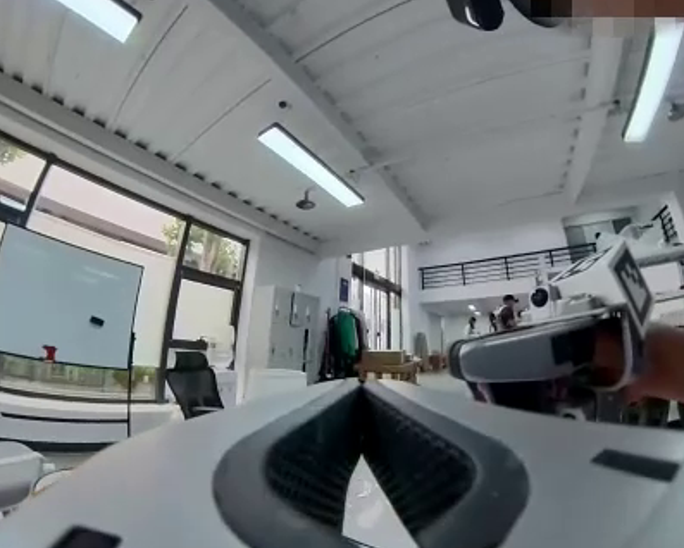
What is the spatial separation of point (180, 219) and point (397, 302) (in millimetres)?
4429

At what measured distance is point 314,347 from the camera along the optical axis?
3650 millimetres

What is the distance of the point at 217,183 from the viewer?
2.856m

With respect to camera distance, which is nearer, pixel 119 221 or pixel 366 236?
pixel 119 221

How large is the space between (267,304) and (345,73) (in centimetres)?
261.7

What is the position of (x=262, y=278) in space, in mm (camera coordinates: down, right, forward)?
(69, -1130, 3625)

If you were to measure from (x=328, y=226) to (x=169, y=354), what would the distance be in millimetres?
2788

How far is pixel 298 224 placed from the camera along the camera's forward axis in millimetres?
3975

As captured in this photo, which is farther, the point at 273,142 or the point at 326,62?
the point at 273,142

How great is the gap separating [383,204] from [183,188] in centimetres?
241.6

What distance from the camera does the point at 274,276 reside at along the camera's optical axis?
150.03 inches

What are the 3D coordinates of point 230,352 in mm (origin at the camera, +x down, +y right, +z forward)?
(869, -1225, 2694)

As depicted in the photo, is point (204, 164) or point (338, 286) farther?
point (338, 286)

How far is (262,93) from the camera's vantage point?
1.647 m

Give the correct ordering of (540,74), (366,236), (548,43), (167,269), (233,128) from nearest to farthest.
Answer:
(548,43)
(540,74)
(233,128)
(167,269)
(366,236)

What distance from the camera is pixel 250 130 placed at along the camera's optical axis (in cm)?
202.5

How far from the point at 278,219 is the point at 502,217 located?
3.166 metres

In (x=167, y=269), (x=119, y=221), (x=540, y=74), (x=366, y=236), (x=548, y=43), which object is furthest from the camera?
(x=366, y=236)

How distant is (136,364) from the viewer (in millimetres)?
2380

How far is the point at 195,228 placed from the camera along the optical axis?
3.075 m

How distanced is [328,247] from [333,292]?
950 mm

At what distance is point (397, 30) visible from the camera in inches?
44.75

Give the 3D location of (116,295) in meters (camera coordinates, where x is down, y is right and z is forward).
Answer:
(0.209, -1.888, 1.798)
